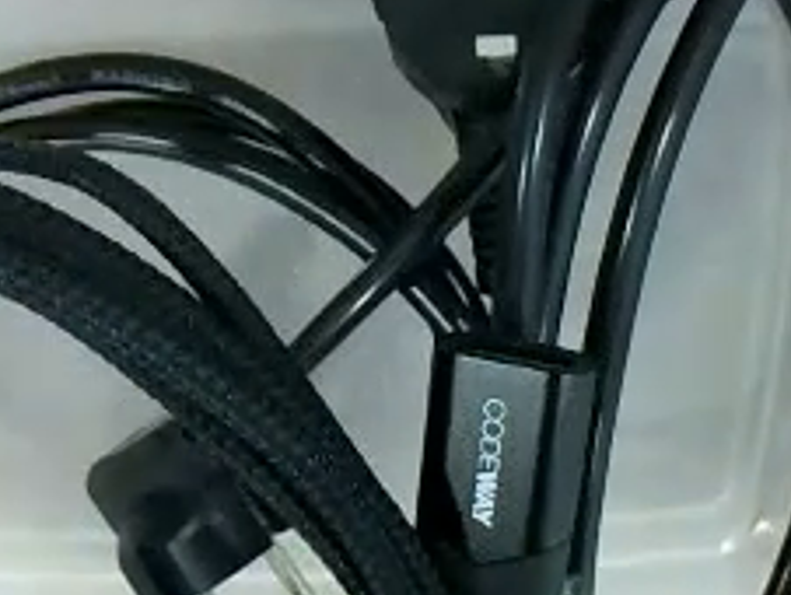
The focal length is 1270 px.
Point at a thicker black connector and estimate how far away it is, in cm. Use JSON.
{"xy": [512, 411], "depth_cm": 13.8}
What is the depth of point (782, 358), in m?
0.261
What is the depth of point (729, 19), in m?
0.170
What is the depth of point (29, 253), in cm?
12.4
